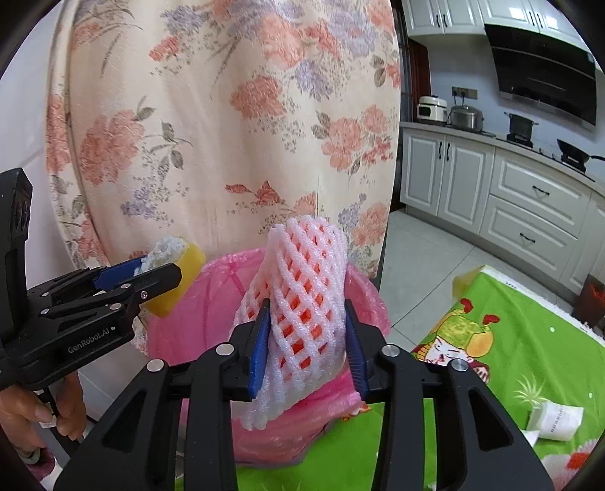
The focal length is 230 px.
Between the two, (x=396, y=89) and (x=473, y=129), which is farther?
(x=473, y=129)

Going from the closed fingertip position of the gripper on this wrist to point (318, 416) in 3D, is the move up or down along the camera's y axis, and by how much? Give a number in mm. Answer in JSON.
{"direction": "down", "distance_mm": 70}

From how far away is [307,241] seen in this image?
12.2 centimetres

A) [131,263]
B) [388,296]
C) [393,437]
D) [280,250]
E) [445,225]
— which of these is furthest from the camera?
[445,225]

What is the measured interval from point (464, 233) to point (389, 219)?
647 millimetres

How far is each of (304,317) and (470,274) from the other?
0.45 m

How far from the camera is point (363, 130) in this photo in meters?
0.43

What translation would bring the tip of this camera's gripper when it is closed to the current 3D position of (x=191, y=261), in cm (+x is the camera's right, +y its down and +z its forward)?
(-8.7, -2.7, 3.4)

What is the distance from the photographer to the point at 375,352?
79 millimetres

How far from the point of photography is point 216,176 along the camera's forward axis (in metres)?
0.33

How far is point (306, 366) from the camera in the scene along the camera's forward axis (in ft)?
0.31

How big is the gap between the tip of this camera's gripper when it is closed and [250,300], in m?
0.03

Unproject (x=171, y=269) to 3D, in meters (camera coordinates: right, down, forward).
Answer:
(-0.095, 0.014, 0.147)

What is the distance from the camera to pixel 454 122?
129.2 cm

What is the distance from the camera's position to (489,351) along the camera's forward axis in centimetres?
20.2

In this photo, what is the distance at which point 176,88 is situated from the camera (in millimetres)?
234

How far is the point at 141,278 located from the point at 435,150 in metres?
1.79

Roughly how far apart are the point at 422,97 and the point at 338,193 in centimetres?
170.1

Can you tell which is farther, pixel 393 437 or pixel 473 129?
pixel 473 129

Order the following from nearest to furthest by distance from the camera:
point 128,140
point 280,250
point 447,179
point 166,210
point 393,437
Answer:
point 393,437 → point 280,250 → point 128,140 → point 166,210 → point 447,179

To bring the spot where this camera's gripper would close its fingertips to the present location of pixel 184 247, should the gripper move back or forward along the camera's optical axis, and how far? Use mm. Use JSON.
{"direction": "forward", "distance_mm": 31}

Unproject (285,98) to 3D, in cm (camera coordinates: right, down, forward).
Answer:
(-2.7, -22.2, 29.0)

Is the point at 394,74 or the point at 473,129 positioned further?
the point at 473,129

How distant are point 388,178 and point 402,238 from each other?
3.854 ft

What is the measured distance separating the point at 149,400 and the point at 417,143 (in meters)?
1.89

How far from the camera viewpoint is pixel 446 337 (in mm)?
239

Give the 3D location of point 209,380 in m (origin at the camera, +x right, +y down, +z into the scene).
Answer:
(-0.029, 0.041, 0.060)
